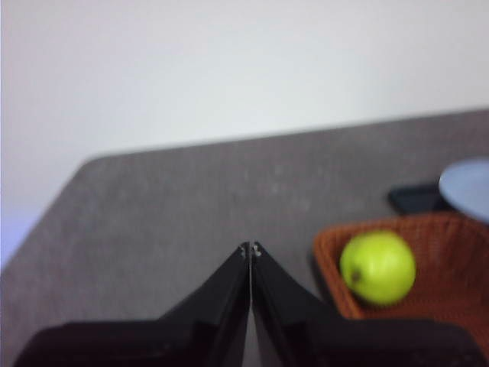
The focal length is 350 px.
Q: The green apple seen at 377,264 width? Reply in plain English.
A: That'd be about 2.9 inches.
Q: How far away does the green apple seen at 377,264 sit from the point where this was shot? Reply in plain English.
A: Estimated at 13.4 inches.
